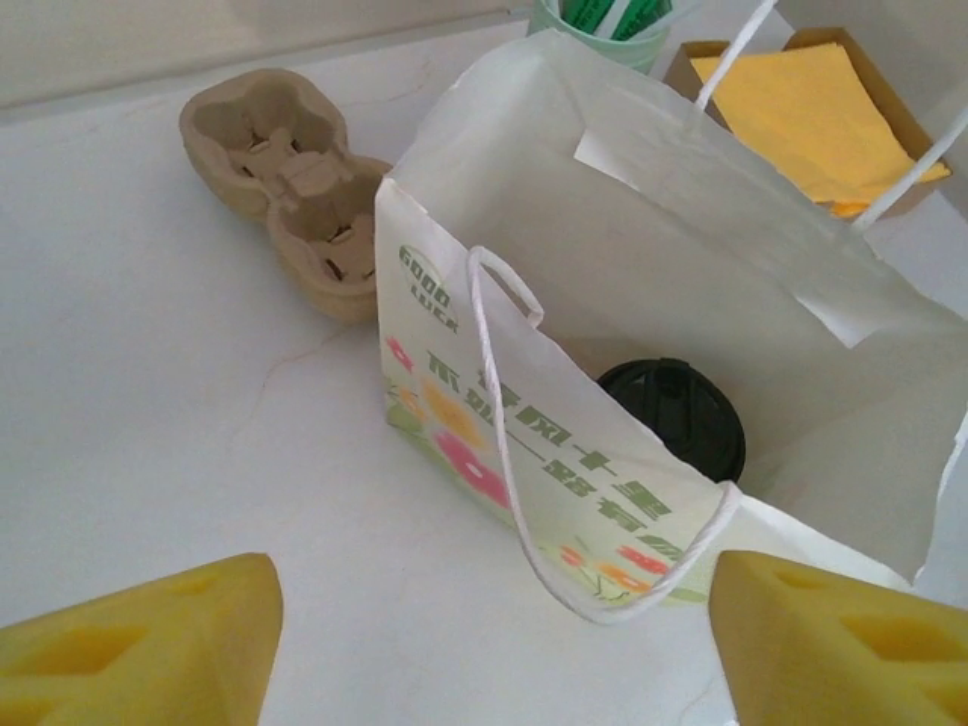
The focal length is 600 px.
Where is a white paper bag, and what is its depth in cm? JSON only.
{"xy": [657, 238], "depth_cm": 29.5}
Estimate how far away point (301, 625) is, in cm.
37.3
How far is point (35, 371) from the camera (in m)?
0.412
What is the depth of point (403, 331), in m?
0.267
